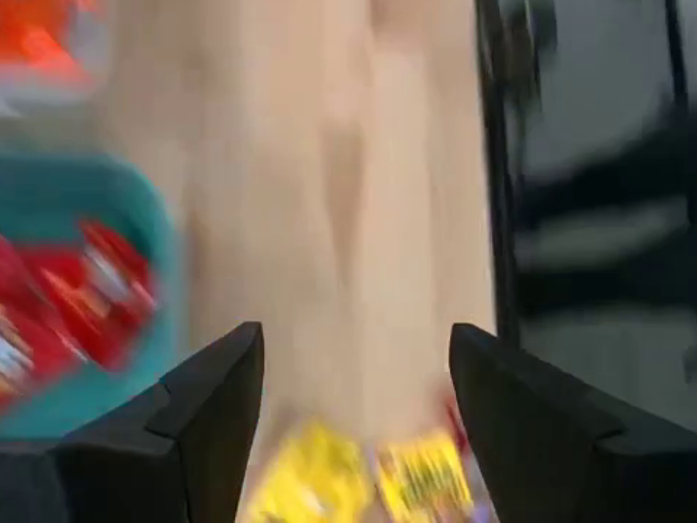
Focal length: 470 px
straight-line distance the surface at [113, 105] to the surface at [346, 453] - 26.2 cm
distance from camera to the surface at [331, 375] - 31.2 cm
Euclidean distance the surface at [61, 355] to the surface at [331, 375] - 16.1 cm
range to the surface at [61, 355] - 24.2 cm
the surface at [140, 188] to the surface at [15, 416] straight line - 14.5 cm
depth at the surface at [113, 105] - 27.8 cm
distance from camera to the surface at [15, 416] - 23.8 cm
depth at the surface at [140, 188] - 21.1 cm
